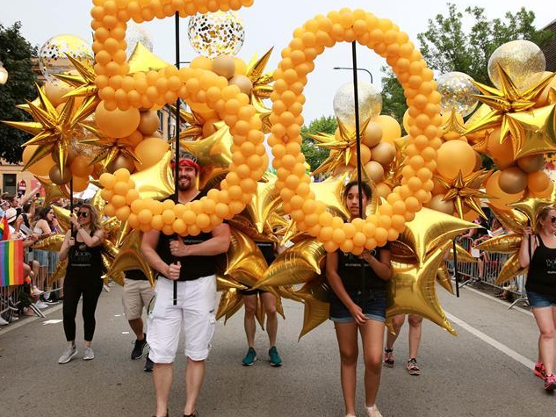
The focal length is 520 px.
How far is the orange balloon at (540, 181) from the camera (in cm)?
511.3
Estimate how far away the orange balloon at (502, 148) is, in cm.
507.8
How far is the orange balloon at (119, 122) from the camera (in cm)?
445.3
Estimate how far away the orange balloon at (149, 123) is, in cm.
478.1
